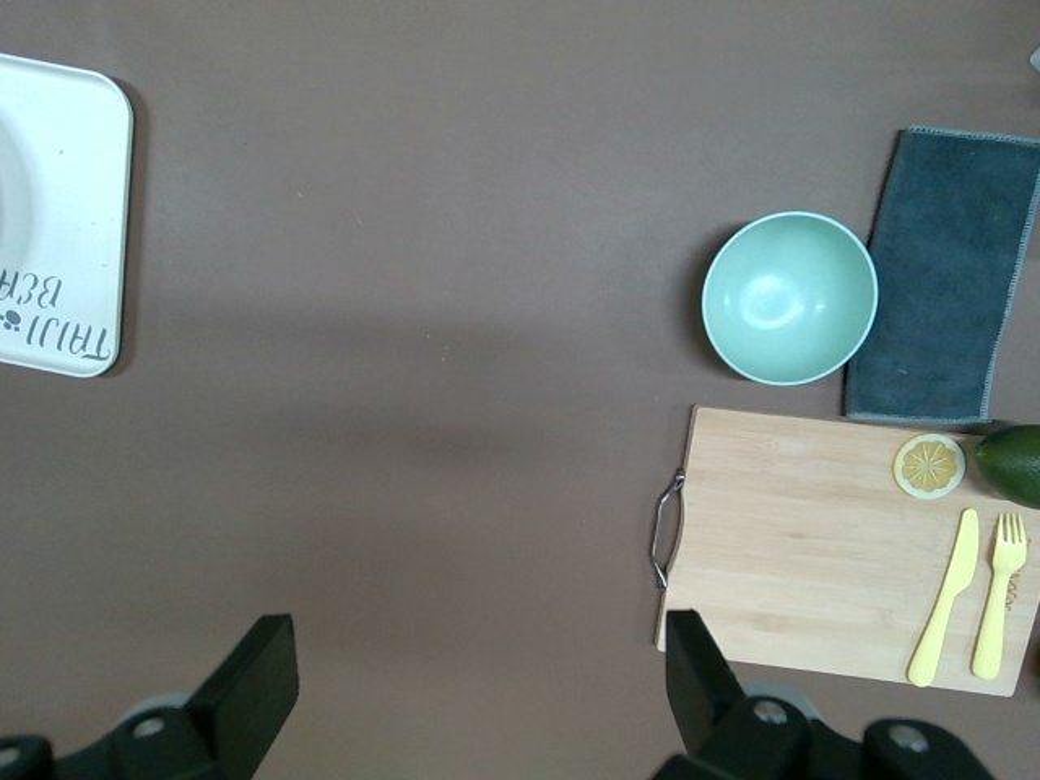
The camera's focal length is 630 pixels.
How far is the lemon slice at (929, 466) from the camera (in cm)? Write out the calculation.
Physical size ≈ 6.0 cm
Edge pixels: (892, 466), (964, 466)
Size in pixels = 964 − 892 = 72 px
Distance = focal length × physical size / size in pixels = 630 × 6.0 / 72 = 52.5 cm
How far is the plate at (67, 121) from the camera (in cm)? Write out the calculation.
Physical size ≈ 26.8 cm
Edge pixels: (66, 67), (66, 374)
Size in pixels = 374 − 67 = 307 px
Distance = focal length × physical size / size in pixels = 630 × 26.8 / 307 = 55.0 cm
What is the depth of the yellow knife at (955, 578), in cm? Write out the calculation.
Physical size ≈ 16.8 cm
Edge pixels: (918, 686), (977, 516)
Size in pixels = √((977 − 918)² + (686 − 516)²) = 180 px
Distance = focal length × physical size / size in pixels = 630 × 16.8 / 180 = 58.8 cm
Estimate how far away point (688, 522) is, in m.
0.563
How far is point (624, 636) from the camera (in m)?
0.597
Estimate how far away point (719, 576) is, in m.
0.570
